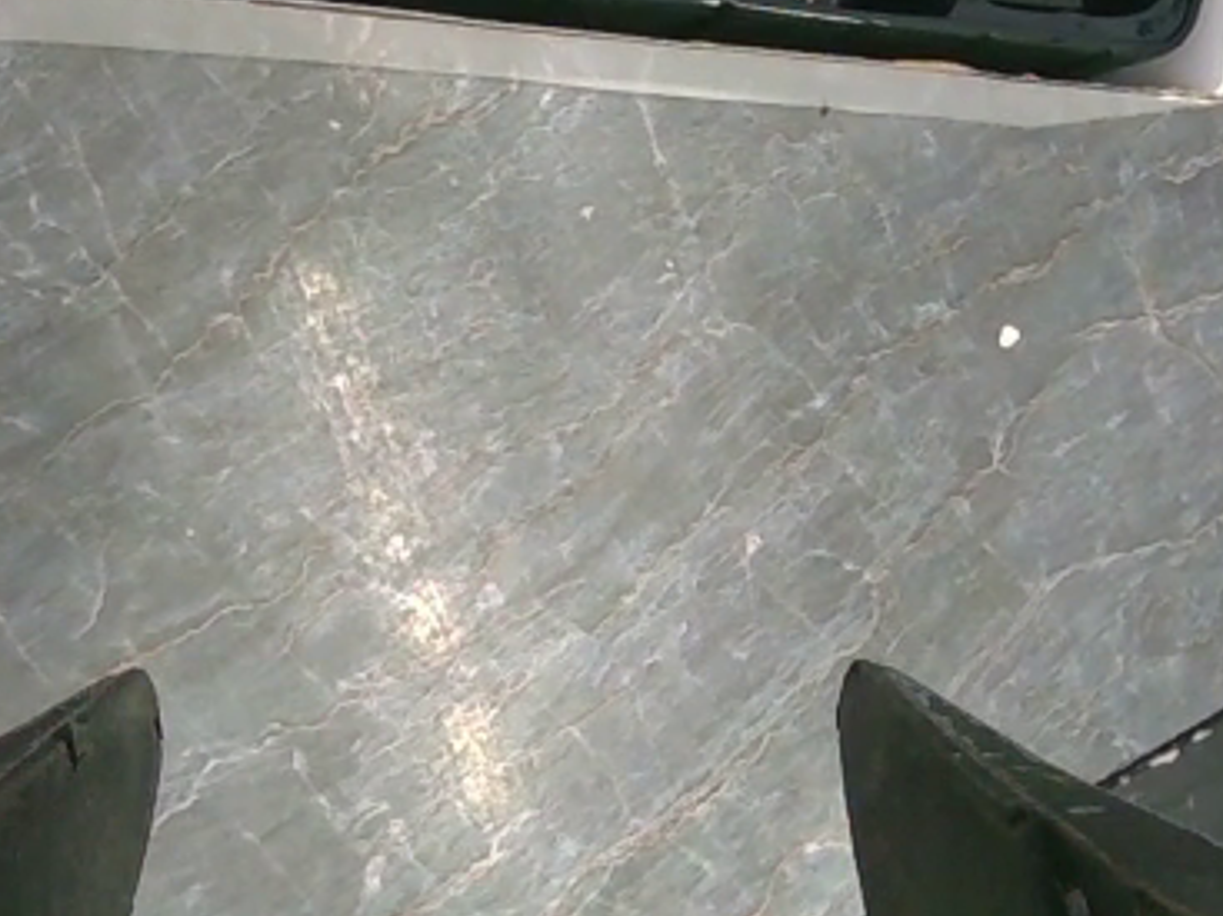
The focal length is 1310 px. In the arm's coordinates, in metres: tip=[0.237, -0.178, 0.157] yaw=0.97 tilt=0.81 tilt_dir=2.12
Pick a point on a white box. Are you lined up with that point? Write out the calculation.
White box: pixel (8, 1)
Going straight down, the gripper lands at: (236, 522)
Offset right in the picture ≈ -0.043 m
Offset up in the picture ≈ 0.095 m
Picture right, in the arm's axes = (cos(yaw), sin(yaw)) = (cos(0.97), sin(0.97)) = (0.565, 0.825)
Picture up, in the arm's axes = (-sin(yaw), cos(yaw)) = (-0.825, 0.565)
Move = offset right · picture right + offset up · picture up = -0.043 · (0.565, 0.825) + 0.095 · (-0.825, 0.565) = (-0.103, 0.018) m
Goal = tip + move = (0.237, -0.178) + (-0.103, 0.018) = (0.134, -0.160) m
Distance to move = √((-0.103)² + 0.018²) = 0.105 m
Lined up (within 0.02 m)? 0.105 ≥ 0.02, so no
